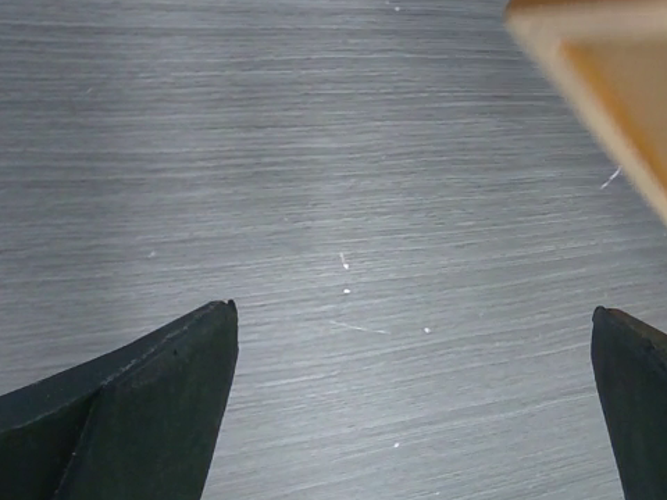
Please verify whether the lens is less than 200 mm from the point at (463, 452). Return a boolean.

False

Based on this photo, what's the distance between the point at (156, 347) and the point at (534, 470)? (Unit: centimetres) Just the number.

34.8

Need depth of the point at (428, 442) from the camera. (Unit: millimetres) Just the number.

372

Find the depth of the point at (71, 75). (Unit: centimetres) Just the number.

30.7

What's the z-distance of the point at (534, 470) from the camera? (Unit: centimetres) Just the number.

39.0

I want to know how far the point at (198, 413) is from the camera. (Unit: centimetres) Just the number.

12.8

